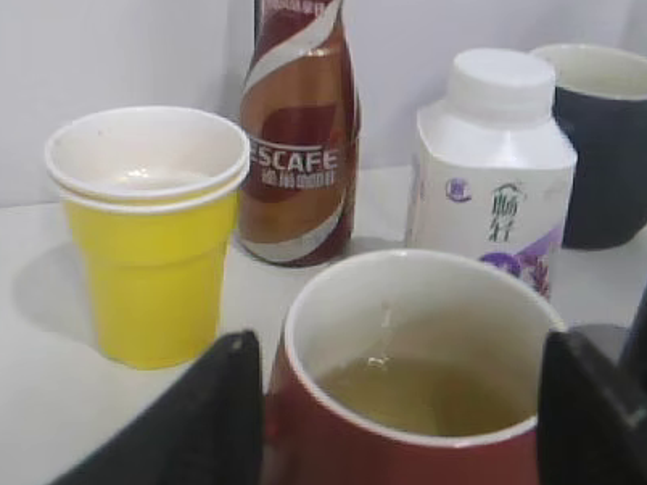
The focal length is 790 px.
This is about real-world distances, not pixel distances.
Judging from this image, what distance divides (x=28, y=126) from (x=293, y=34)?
147mm

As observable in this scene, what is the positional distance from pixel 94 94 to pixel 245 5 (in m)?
0.086

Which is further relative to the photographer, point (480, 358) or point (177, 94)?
point (177, 94)

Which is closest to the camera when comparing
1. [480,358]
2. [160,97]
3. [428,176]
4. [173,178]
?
[480,358]

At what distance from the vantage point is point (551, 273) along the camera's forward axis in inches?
11.97

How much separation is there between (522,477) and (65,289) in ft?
0.759

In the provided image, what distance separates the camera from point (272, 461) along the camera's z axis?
0.697ft

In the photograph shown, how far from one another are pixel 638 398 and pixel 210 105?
34.5cm

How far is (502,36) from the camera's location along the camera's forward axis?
45.5cm

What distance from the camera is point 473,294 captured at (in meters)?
0.237

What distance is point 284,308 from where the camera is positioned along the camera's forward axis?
34.9 centimetres

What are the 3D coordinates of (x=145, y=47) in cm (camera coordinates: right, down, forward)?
(-8.6, -9.5, 38.7)

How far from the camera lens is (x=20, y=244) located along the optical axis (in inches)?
14.98

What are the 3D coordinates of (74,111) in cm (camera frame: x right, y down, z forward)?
(-12.1, -6.4, 39.5)

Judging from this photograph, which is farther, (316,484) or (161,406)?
(316,484)

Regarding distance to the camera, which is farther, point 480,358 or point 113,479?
point 480,358

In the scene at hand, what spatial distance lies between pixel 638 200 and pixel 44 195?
11.83 inches

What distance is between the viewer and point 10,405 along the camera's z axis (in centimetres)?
29.6

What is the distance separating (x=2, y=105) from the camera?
383mm

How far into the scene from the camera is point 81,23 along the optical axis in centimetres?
37.3

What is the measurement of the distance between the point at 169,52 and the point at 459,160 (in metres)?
0.182

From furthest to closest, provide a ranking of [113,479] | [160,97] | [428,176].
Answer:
1. [160,97]
2. [428,176]
3. [113,479]

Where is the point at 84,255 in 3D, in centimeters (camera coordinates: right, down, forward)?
(-8.5, 0.4, 29.2)
